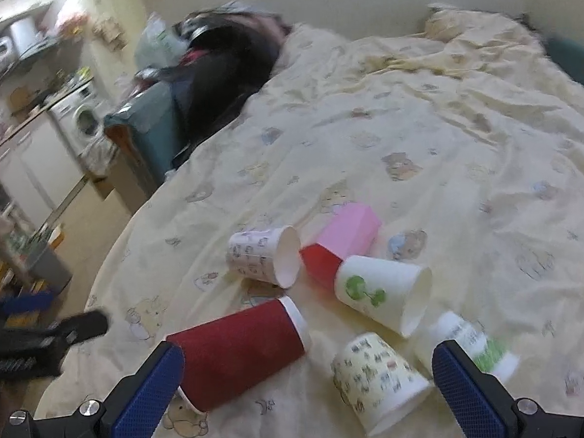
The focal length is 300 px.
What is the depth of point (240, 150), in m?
0.54
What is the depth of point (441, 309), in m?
0.29
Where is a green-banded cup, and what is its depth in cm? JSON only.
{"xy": [472, 343], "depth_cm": 21.3}
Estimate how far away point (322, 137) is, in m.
0.56
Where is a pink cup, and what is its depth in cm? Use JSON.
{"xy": [345, 235], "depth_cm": 32.9}
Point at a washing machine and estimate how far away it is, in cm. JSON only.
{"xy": [80, 120], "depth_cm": 193.0}
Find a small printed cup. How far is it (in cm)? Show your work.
Position in the image: (266, 255)
Edges: (263, 230), (263, 281)
Size in pixels = 281 − 230 = 51 px
Actual size ≈ 5.7 cm
Distance from the camera = focal length × actual size / size in pixels = 300 × 5.7 / 51 = 33.5 cm
